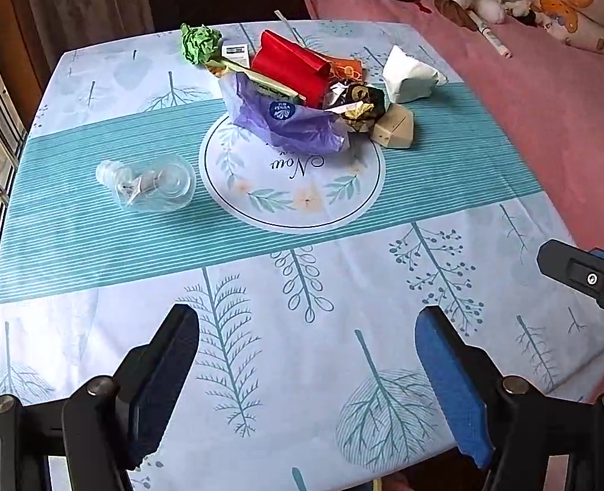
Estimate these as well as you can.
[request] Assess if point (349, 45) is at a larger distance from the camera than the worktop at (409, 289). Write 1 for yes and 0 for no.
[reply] 1
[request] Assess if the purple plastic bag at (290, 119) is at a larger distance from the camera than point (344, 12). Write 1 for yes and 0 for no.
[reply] 0
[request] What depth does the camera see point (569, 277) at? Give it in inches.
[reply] It's roughly 5.5 inches from the lens.
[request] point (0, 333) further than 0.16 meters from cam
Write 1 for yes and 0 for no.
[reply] 1
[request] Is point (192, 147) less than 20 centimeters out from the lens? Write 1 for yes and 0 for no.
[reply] 0
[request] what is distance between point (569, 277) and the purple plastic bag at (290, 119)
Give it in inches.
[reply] Around 11.5 inches.
